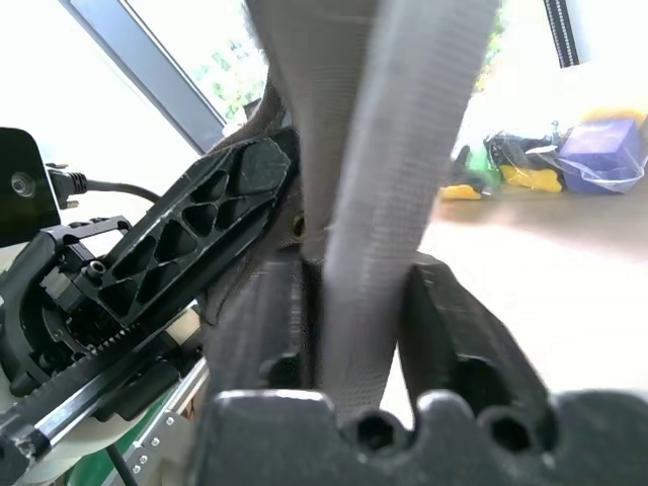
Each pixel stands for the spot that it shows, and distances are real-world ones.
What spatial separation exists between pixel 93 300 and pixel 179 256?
0.092ft

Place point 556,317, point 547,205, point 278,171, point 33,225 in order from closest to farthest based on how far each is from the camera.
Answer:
point 278,171
point 33,225
point 556,317
point 547,205

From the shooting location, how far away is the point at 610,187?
34.7 cm

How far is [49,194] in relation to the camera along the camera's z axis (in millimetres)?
132

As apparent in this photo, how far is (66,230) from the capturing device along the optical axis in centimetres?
11.9

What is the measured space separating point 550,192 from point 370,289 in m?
0.397

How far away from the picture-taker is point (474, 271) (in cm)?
39.2

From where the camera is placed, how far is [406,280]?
0.085m

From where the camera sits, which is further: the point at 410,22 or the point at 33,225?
the point at 33,225

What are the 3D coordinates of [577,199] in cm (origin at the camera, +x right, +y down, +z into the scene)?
(24.6, -3.9, 38.2)

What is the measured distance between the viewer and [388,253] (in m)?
0.082

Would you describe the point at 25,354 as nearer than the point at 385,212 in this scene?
No

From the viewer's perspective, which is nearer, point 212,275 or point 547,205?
point 212,275

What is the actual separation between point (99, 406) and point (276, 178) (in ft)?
0.258

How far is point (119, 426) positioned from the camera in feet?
0.412

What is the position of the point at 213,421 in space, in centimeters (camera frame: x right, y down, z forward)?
(-1.3, 2.2, 4.9)

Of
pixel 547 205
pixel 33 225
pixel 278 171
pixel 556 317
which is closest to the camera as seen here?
pixel 278 171

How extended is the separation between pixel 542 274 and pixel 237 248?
323 mm

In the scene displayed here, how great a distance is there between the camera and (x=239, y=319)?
2.60 inches

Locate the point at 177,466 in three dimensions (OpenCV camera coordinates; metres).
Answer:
(-0.151, 0.237, 0.417)

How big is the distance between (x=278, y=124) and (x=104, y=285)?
6.3cm

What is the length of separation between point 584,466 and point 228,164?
8.9 cm

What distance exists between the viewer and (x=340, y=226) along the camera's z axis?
0.083 m
